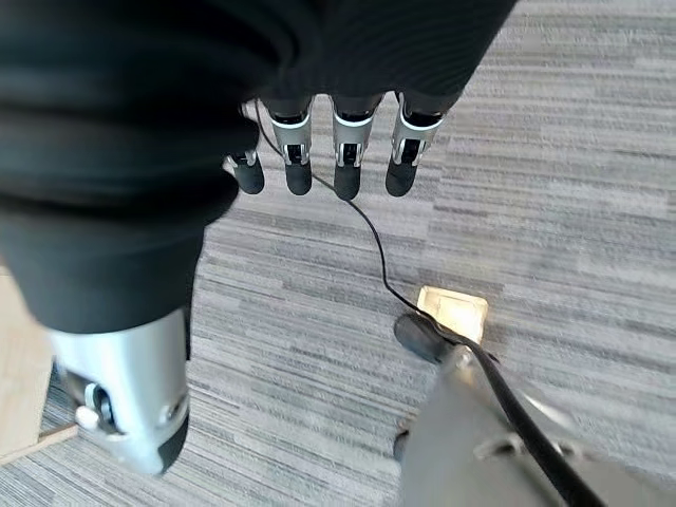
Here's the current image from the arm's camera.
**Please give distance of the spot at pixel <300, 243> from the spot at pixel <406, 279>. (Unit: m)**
0.221 m

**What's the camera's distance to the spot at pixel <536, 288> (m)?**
0.560 m

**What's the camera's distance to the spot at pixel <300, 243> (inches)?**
26.6 in

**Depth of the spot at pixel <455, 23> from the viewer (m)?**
0.066 m

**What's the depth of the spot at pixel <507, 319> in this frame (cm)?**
57.0 cm

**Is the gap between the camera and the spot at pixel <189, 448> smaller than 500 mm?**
No

